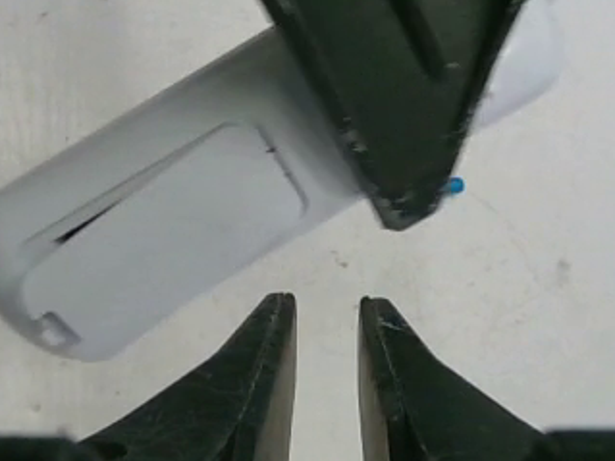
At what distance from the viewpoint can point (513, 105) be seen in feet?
0.555

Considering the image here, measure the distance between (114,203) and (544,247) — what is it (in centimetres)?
39.1

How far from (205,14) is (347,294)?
0.167 meters

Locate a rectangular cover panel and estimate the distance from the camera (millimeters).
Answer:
(180, 213), 161 millimeters

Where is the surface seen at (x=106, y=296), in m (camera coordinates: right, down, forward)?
(-0.043, 0.014, 0.164)

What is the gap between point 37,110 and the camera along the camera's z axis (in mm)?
347

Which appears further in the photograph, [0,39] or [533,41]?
[0,39]

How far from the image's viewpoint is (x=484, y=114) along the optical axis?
167 millimetres

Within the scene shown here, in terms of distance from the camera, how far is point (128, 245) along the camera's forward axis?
161 millimetres

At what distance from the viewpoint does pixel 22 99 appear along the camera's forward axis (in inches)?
13.58

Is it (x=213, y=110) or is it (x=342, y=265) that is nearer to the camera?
(x=213, y=110)

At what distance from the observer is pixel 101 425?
33.4 centimetres

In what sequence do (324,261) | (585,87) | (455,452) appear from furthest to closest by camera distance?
(585,87), (324,261), (455,452)

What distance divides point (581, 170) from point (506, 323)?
139 millimetres

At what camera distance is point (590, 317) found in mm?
506

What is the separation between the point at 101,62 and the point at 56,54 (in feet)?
0.068

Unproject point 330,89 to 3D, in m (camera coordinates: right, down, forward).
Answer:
(0.004, -0.027, 0.144)

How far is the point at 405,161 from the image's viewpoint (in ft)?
0.519
